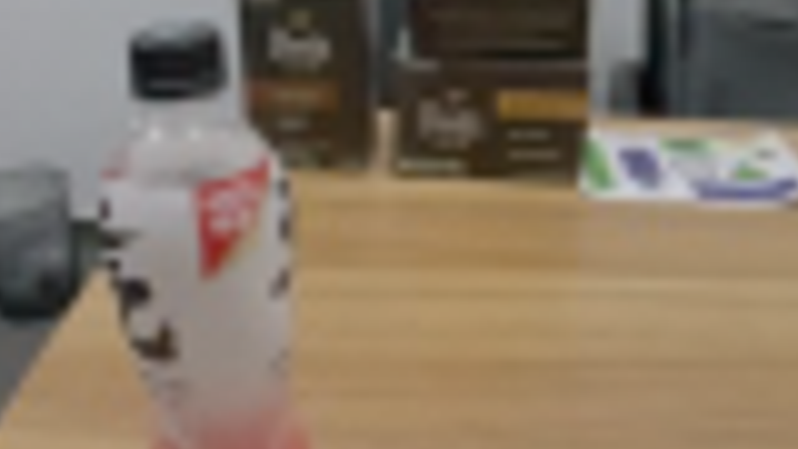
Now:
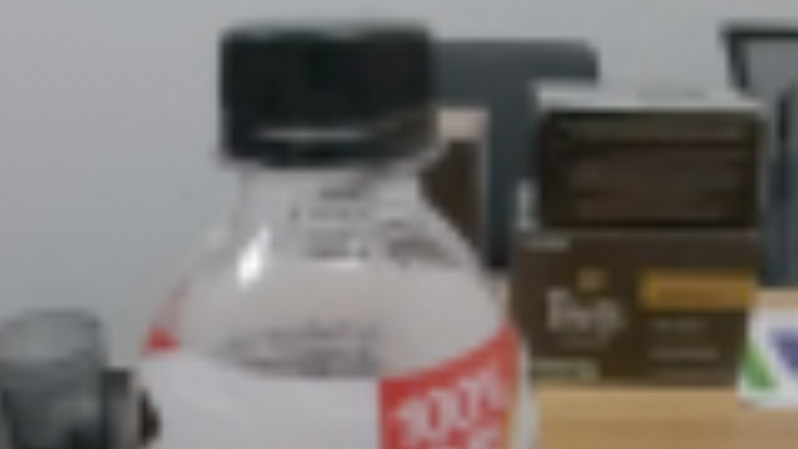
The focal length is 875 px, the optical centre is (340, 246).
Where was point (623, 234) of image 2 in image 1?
[479, 62]
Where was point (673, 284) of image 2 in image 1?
[520, 101]
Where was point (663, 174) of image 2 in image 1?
[510, 15]
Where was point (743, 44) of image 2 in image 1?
out of view
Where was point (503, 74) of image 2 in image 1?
out of view
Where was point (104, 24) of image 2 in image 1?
out of view
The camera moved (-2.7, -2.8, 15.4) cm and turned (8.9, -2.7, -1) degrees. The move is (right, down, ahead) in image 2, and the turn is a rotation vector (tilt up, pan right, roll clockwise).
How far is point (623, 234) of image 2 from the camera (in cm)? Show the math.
Match in image 1: (479, 62)
Lens distortion: too large to triangulate
Estimated depth ≈ 47.5 cm
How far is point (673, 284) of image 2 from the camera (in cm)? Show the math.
Match in image 1: (520, 101)
Lens distortion: too large to triangulate
Estimated depth ≈ 47.8 cm
